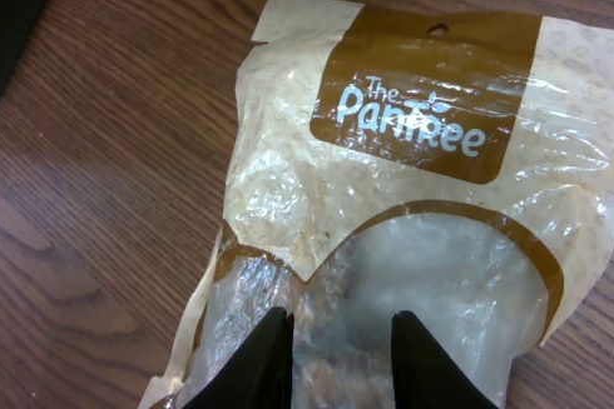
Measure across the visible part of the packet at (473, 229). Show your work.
Physical size ≈ 13.3 cm
Edges: (224, 196), (613, 248)
Size in the image = √((613 - 224)² + (248 - 196)²) = 392 px
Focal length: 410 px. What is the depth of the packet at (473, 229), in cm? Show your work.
Distance from the camera = focal length · physical size / size in the image = 410 · 13.3 / 392 = 13.9 cm
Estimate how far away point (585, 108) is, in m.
0.132
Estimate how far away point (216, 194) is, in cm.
18.2
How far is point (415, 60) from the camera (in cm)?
14.6
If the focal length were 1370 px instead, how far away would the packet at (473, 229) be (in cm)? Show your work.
Distance from the camera = focal length · physical size / size in the image = 1370 · 13.3 / 392 = 46.5 cm
